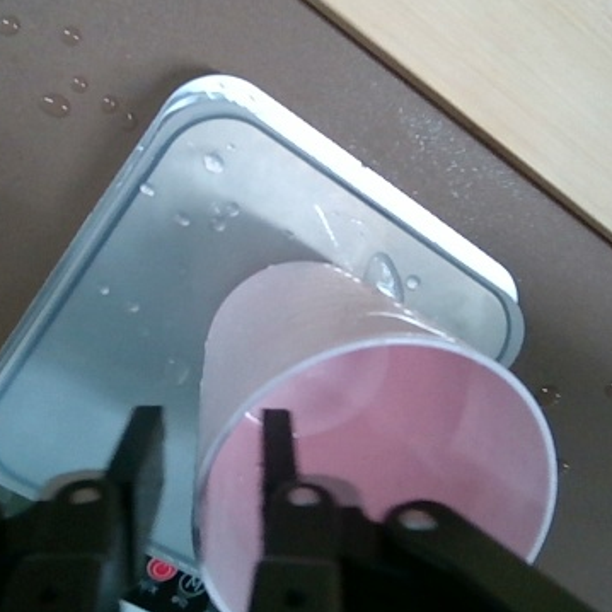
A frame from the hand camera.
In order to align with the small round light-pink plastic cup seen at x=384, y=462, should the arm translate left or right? right
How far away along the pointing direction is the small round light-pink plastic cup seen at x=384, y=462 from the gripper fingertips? 0.029m
